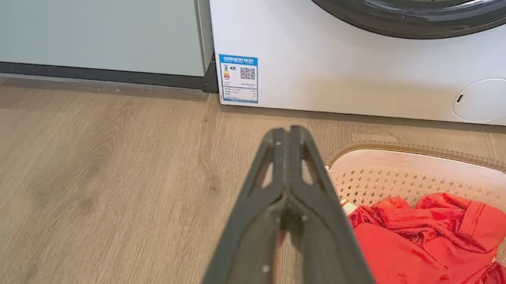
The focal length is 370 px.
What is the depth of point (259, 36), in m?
0.61
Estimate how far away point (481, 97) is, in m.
0.68
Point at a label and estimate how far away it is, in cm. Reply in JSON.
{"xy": [236, 66], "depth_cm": 65.6}
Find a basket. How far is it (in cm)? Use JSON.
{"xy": [375, 171], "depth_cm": 52.5}
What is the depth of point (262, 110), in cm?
75.9
